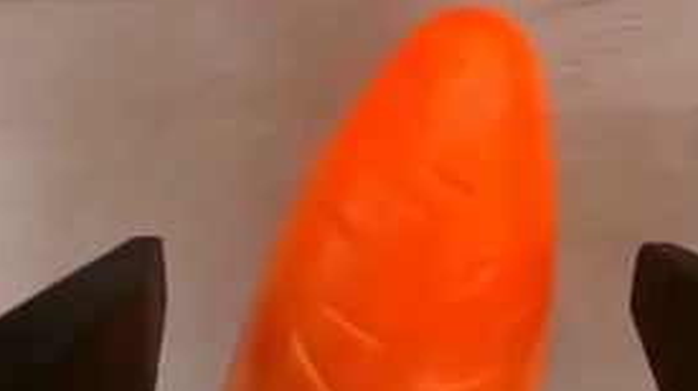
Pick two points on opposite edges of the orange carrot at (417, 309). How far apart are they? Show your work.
Actual span ≈ 3.7 cm
Edge pixels: (259, 283), (547, 331)
Apparent span = √((547 - 259)² + (331 - 283)²) = 292 px
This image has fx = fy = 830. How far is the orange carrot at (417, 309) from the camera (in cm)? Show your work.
Depth = focal length × actual span / apparent span = 830 × 3.7 / 292 = 10.5 cm
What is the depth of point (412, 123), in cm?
10.2
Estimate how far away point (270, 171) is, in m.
0.13
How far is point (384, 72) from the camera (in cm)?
11.0
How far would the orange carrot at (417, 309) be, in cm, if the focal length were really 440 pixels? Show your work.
Depth = focal length × actual span / apparent span = 440 × 3.7 / 292 = 5.6 cm
